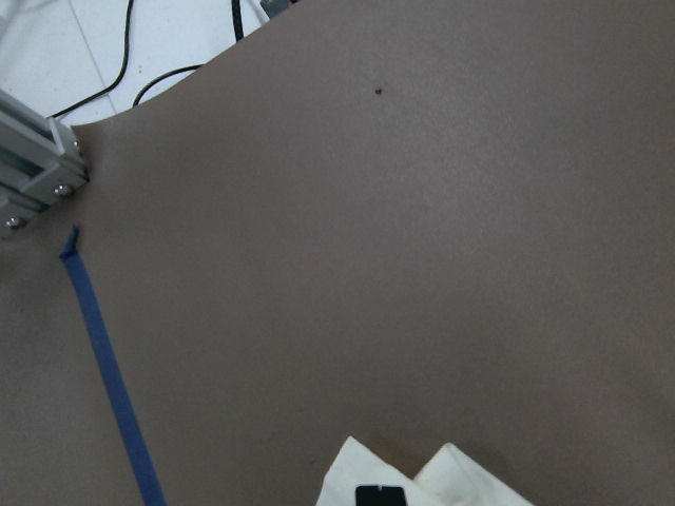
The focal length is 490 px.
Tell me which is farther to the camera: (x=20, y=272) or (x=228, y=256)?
(x=20, y=272)

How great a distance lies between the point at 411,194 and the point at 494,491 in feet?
0.420

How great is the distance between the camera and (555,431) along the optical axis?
18.8 centimetres

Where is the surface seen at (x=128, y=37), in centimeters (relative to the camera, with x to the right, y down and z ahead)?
(-19.4, -19.7, 44.7)

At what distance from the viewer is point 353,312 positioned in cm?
22.1

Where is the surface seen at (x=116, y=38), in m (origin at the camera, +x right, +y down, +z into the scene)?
(-0.207, -0.198, 0.452)

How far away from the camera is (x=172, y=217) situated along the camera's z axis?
0.259 metres

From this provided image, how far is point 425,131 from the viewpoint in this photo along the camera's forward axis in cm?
23.7

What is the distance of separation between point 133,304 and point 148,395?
0.047 meters

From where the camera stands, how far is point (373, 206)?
0.233 metres

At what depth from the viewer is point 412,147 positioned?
0.236m

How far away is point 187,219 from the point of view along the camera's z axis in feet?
0.842

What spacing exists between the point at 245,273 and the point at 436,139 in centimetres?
11.3

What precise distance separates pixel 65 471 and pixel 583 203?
0.269 meters

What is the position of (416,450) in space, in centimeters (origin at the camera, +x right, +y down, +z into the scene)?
(3.1, 8.1, 19.8)

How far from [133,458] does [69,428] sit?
4.0 centimetres

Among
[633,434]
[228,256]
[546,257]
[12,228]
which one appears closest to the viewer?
[633,434]

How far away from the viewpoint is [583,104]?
22.1 cm

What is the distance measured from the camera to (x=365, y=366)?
0.213 meters

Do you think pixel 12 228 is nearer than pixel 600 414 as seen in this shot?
No

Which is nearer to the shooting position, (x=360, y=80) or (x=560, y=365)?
(x=560, y=365)

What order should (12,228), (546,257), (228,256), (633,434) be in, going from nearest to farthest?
(633,434)
(546,257)
(228,256)
(12,228)

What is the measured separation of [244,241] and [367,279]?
0.067 m
